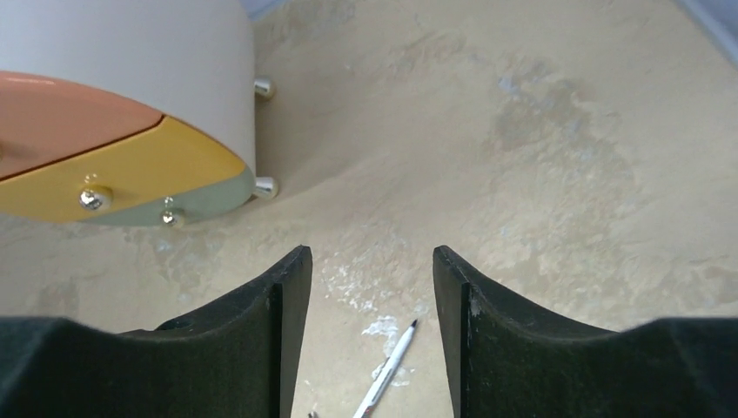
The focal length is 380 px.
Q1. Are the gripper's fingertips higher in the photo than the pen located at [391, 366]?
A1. yes

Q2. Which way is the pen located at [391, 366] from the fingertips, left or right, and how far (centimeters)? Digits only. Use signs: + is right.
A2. 1.4

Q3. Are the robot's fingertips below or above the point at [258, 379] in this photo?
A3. above

